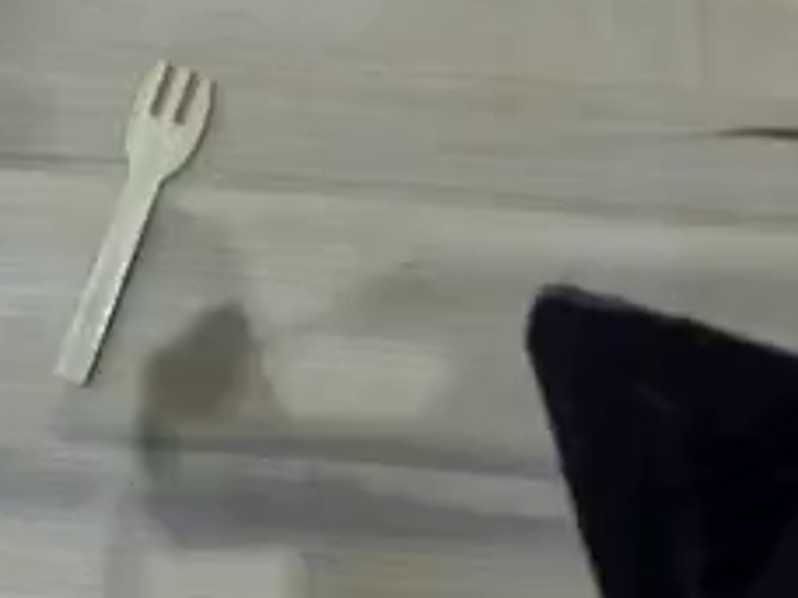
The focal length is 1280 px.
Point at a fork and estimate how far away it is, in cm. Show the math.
Position in the image: (169, 113)
Opposite edges: (81, 381), (185, 69)
Span in the image = √((185 - 81)² + (381 - 69)²) = 329 px
Actual span ≈ 11.1 cm
Distance from the camera = focal length × actual span / span in the image = 1280 × 11.1 / 329 = 43.2 cm
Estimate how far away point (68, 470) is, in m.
0.428
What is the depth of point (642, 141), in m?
0.429
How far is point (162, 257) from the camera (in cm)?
43.3
